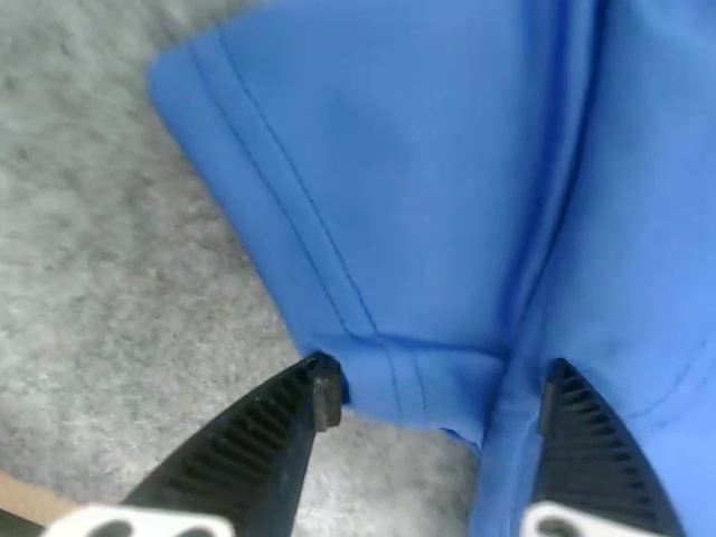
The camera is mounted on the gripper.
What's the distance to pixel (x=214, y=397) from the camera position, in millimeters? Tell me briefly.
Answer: It's 134 millimeters away.
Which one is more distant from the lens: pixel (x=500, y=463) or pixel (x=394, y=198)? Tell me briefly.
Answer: Pixel (x=500, y=463).
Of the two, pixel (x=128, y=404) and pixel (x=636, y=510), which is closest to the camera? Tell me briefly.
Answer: Pixel (x=636, y=510), it seems.
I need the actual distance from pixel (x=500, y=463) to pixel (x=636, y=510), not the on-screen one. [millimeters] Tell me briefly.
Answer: Roughly 57 millimeters in a straight line.
